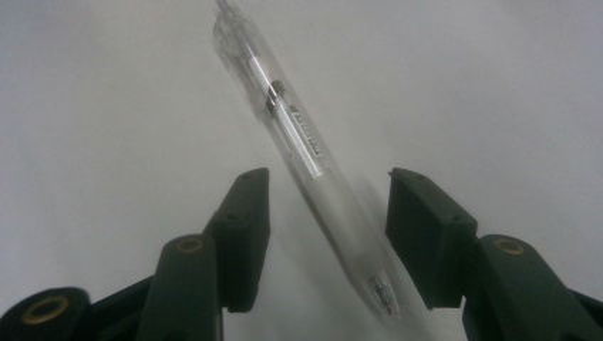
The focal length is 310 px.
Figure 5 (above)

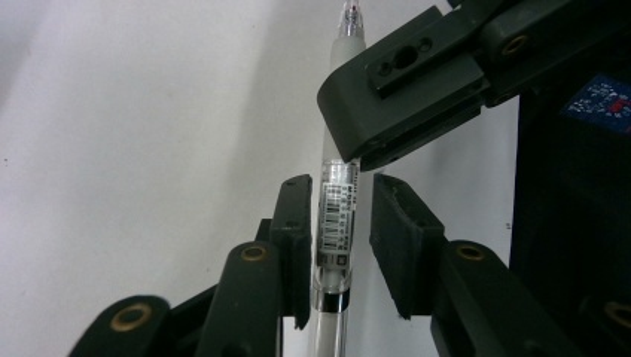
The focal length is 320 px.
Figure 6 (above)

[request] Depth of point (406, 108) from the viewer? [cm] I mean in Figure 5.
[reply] 12.9
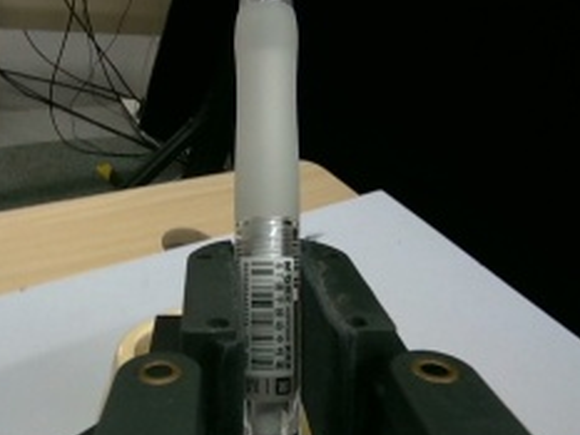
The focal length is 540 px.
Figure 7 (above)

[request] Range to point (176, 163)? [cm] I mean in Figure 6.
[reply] 16.3
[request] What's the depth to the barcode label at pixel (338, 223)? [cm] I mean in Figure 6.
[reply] 9.2
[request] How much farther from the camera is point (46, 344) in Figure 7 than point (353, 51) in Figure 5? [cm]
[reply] 14.7
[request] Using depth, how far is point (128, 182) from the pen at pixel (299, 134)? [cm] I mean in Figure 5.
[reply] 7.2
